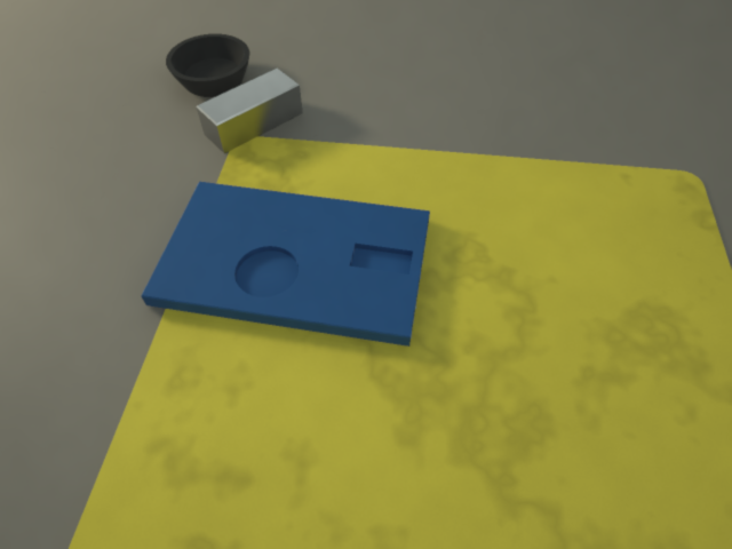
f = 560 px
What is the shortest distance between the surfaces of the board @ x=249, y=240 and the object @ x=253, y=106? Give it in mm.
32 mm.
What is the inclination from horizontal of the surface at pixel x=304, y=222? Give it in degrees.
0°.
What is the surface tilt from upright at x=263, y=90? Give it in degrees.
90°.
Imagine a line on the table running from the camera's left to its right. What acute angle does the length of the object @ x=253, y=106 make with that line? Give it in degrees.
41°.
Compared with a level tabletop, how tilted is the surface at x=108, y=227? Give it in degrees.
0°.
